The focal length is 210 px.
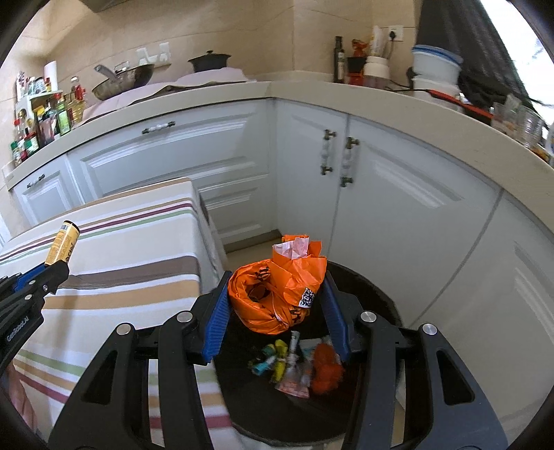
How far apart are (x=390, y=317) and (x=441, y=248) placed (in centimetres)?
15.0

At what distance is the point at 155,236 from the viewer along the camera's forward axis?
0.266m

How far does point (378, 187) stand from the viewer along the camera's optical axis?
392 mm

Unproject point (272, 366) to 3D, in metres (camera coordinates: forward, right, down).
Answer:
(0.329, -0.010, 0.262)

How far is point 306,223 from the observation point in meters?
0.746

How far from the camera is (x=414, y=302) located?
0.354 meters

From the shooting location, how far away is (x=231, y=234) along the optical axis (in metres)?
0.985

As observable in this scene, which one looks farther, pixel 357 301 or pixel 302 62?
pixel 302 62

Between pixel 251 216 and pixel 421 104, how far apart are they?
2.734ft

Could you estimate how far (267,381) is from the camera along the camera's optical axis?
30.3 centimetres

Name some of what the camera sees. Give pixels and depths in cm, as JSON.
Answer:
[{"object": "white cabinets", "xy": [381, 194], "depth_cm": 38.9}, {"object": "black bin", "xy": [367, 294], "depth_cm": 28.8}, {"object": "crumpled orange bag", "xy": [277, 294], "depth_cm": 9.7}]

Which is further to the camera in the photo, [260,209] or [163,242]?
[260,209]

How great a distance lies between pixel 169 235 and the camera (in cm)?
26.7

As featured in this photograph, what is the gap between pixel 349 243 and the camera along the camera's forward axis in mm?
537

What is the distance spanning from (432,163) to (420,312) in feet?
0.959

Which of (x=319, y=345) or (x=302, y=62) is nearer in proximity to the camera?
(x=319, y=345)

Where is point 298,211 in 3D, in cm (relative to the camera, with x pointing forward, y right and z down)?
(77.1, 7.6, -4.4)

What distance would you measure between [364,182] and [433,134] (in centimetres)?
21.2
